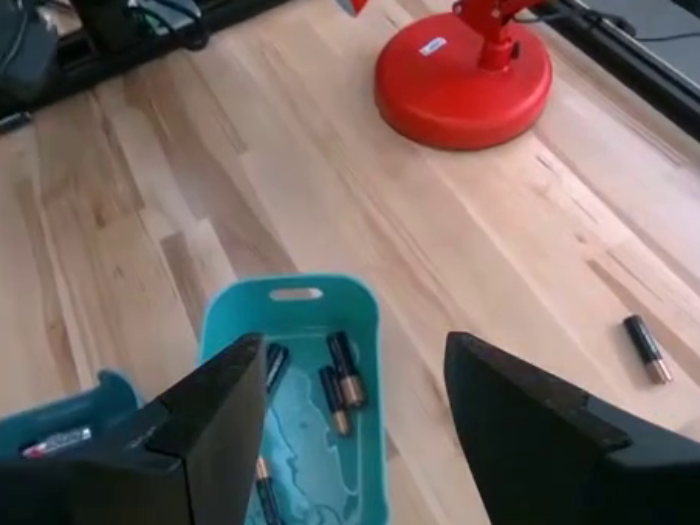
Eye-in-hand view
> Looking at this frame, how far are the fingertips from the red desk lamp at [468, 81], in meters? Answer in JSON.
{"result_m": 0.365}
